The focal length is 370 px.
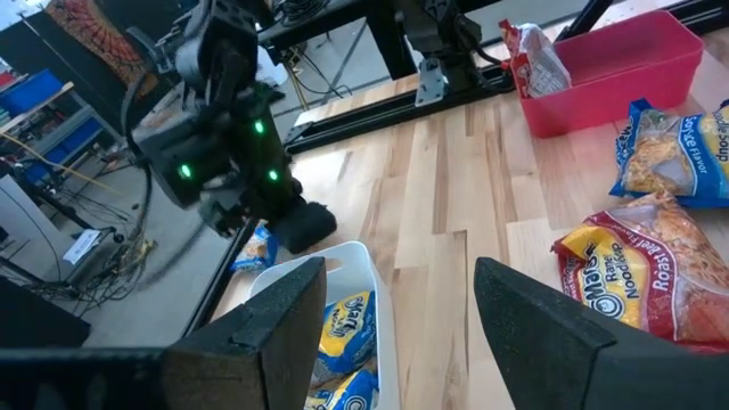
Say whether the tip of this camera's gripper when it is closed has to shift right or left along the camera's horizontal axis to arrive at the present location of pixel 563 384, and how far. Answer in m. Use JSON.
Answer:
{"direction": "right", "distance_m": 0.025}

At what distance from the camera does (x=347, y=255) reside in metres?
0.403

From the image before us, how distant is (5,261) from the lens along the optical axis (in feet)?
8.306

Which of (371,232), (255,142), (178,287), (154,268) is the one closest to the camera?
(255,142)

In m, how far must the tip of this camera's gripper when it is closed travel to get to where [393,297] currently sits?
0.309

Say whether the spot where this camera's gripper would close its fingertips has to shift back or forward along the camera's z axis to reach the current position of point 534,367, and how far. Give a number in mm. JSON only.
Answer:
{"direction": "back", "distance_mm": 35}

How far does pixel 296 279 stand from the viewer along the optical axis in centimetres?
8.8

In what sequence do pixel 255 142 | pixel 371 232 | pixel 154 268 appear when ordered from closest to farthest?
pixel 255 142, pixel 371 232, pixel 154 268

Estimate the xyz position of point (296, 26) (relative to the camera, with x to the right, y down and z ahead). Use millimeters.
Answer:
(-192, -491, 991)

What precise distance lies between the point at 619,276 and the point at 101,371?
0.341 metres

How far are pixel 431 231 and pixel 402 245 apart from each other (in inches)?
1.53

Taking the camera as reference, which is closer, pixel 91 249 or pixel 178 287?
pixel 178 287

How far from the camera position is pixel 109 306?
7.772ft

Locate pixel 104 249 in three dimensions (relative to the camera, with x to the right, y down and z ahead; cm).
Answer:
(-213.2, 33.5, 295.5)

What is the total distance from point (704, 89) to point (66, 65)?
589.3cm

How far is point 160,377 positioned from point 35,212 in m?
3.608

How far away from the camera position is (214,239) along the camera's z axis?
239.0cm

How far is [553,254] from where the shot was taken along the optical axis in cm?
36.2

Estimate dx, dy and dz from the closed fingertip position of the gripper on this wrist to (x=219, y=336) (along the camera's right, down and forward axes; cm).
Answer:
(-3.5, 0.2, -4.9)

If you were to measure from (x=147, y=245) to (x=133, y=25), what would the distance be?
3.863 meters

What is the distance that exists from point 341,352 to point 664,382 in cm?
28.1

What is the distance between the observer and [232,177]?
387 mm

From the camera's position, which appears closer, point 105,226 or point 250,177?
point 250,177

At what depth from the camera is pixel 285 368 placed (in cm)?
7.1

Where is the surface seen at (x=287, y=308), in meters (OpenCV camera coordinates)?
(-0.016, 0.019, 0.072)

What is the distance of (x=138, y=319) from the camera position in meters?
2.142

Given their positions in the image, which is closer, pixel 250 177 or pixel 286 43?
pixel 250 177
